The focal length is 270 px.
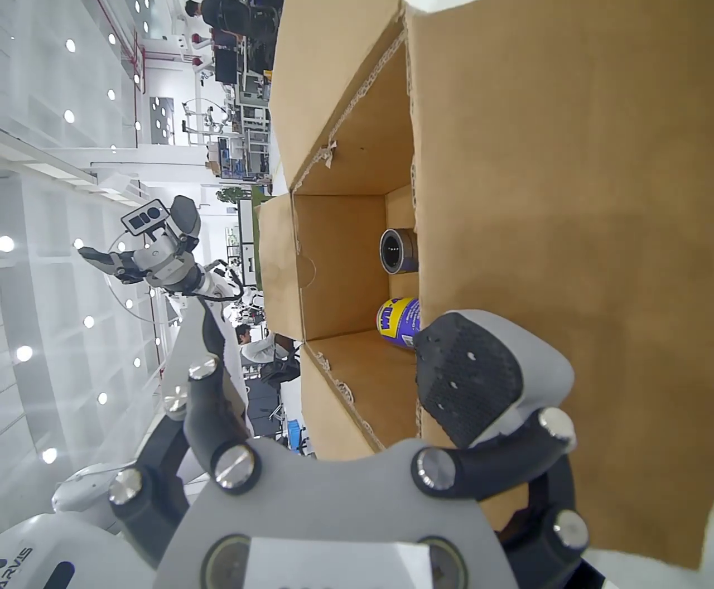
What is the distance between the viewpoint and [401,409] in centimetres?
21.5

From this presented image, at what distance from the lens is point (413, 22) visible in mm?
88

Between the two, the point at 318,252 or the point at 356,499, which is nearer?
the point at 356,499

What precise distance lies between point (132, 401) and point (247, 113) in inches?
242.06

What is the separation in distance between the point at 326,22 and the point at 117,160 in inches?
274.11

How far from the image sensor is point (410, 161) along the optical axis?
26.9cm

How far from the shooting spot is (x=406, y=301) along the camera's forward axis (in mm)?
320

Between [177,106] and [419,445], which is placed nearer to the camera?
[419,445]

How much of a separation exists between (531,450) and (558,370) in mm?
24

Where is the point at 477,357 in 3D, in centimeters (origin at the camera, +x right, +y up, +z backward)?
(3.9, -2.2, -7.9)

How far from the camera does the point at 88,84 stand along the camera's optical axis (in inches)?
167.06

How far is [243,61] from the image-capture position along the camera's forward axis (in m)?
3.587

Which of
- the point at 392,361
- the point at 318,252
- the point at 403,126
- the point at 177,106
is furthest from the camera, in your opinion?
the point at 177,106

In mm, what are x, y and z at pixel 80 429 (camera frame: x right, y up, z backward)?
(-4376, -2367, -4005)

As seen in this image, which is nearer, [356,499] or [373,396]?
[356,499]

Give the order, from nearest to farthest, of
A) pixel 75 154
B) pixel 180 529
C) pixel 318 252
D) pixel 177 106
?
pixel 180 529, pixel 318 252, pixel 75 154, pixel 177 106

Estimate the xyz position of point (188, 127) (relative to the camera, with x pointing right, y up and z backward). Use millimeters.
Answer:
(-3424, 3393, -5506)

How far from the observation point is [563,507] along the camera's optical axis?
0.061 metres

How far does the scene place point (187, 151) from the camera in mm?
5348

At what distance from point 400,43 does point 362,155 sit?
140 millimetres

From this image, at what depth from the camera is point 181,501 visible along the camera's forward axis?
68mm

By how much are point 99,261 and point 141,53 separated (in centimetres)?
808.2

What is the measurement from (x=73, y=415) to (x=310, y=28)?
20.343 feet
